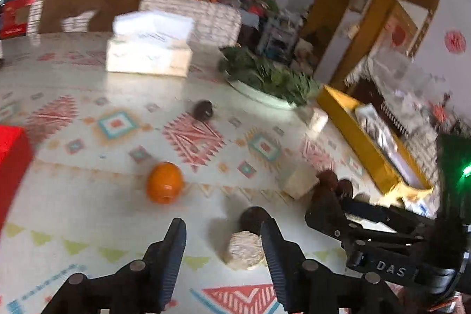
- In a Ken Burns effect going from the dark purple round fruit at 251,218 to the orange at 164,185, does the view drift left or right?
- Left.
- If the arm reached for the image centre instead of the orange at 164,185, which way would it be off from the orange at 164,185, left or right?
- Right.
